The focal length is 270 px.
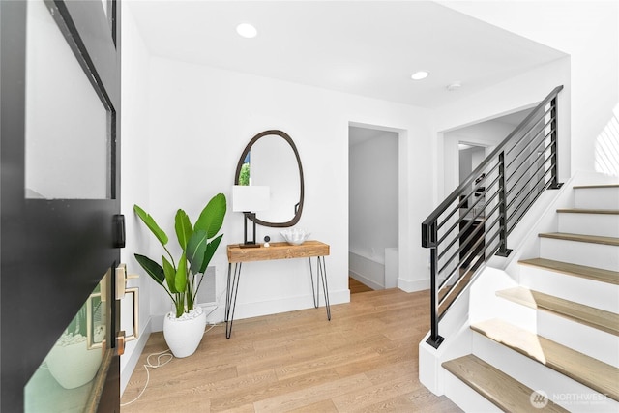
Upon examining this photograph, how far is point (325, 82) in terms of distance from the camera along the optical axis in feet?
9.62

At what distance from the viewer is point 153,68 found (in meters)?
2.44

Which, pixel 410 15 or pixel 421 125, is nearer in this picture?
pixel 410 15

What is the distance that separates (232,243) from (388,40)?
230cm

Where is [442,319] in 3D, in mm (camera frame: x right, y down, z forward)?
(885, 753, 1767)

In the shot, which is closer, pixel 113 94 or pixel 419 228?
pixel 113 94

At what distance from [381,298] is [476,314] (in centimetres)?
163

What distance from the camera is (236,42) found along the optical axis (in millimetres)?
2221

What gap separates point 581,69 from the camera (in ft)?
7.71

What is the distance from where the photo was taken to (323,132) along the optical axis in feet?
10.1

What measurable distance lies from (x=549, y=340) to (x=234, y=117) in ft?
9.61

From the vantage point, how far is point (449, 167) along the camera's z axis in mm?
3947

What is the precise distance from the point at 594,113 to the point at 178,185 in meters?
3.78

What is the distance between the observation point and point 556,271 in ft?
5.27

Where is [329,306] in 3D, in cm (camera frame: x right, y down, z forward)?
(22, 112, 298)

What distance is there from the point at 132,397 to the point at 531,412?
216cm

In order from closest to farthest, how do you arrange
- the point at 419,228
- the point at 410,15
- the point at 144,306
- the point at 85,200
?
the point at 85,200 < the point at 410,15 < the point at 144,306 < the point at 419,228

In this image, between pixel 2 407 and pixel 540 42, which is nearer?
pixel 2 407

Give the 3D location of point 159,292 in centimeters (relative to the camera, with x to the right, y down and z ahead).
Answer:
(-140, 80, 248)

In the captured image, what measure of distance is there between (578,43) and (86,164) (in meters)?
3.64

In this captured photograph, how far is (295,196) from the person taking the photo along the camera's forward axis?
2941 millimetres

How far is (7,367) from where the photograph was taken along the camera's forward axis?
0.24 m

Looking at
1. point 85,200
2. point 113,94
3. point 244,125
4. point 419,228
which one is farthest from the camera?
point 419,228
